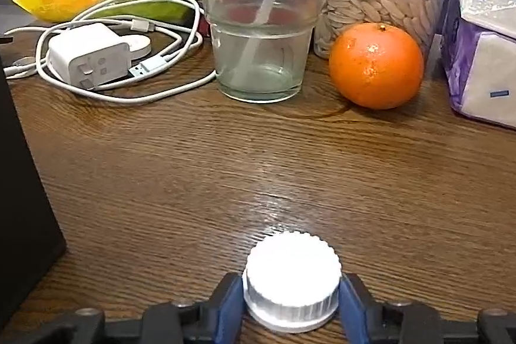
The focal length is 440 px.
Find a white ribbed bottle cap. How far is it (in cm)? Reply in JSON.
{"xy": [294, 278], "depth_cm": 14.9}
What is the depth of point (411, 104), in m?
0.315
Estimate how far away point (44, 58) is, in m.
0.298
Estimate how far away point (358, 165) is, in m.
0.251
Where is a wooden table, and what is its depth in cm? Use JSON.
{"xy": [413, 184], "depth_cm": 24.1}
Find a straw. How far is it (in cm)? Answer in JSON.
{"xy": [263, 19], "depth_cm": 26.1}
